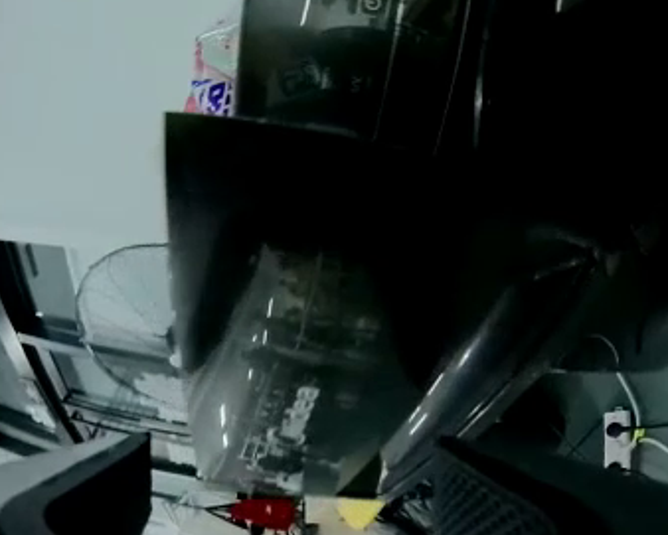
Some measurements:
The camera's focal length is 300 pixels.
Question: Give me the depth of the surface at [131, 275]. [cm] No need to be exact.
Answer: 76 cm.

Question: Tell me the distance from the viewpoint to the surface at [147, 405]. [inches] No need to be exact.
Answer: 77 in.

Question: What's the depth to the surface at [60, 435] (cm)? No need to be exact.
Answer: 191 cm.

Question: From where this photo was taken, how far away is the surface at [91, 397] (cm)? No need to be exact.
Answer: 188 cm.

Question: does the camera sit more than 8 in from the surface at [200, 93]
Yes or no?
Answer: Yes.

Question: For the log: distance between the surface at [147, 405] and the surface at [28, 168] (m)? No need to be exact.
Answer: 1.97 m.

